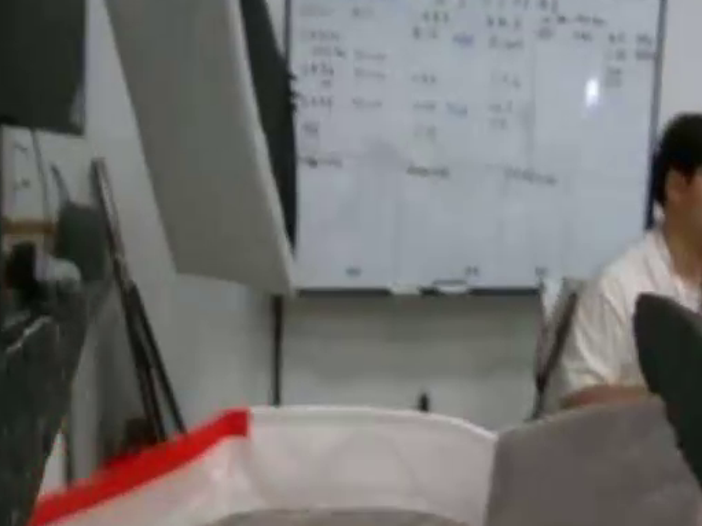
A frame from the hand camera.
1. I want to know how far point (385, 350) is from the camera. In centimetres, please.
Somewhere near 299.3 cm.
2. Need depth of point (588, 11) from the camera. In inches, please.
About 111.9 in from the camera.
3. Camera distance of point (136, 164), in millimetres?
2743 mm, roughly.
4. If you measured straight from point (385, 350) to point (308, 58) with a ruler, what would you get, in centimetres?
About 100.9 cm, straight-line.
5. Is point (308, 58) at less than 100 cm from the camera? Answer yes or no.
No.
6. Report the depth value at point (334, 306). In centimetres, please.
293.1 cm from the camera.
